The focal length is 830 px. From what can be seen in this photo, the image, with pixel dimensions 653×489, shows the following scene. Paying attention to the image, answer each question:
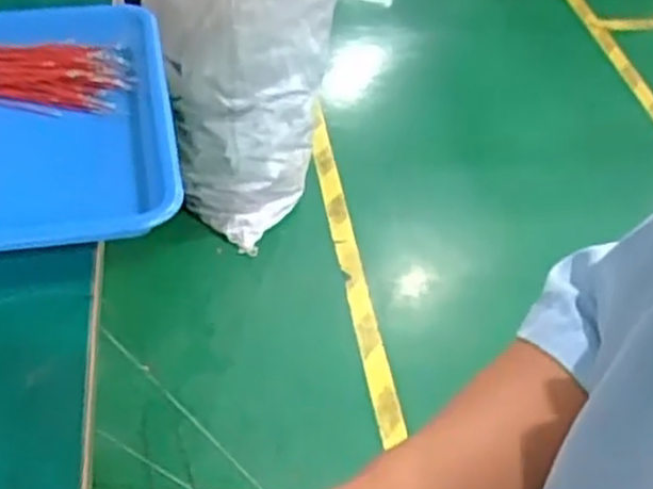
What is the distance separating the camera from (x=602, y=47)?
6.896ft

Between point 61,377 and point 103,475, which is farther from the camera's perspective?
point 103,475

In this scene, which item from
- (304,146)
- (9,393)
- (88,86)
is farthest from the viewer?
(304,146)

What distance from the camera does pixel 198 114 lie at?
54.76 inches

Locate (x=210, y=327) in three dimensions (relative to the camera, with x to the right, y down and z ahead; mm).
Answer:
(-198, 141, 1389)

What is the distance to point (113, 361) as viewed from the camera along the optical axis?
1.278m

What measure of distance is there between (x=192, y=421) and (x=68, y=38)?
2.543 feet

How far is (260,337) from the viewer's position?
1401mm

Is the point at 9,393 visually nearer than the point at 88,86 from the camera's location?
Yes

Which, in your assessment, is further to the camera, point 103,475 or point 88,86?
point 103,475

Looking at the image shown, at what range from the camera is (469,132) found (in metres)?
1.730

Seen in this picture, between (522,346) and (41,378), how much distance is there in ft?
0.797

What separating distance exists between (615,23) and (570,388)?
80.60 inches

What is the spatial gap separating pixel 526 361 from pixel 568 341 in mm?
21

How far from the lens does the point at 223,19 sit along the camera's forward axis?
129.3 centimetres

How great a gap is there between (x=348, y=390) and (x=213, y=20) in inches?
24.66

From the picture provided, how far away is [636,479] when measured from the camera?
0.279 meters

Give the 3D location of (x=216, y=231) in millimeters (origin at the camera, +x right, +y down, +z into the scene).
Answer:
(-209, -23, 1556)

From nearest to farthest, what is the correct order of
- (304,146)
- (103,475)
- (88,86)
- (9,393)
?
(9,393)
(88,86)
(103,475)
(304,146)

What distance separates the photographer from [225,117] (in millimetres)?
1390

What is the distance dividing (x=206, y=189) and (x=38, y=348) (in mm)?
1091

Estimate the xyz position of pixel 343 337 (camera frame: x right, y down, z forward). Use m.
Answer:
(0.027, 0.161, 1.438)

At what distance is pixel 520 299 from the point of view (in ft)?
5.668
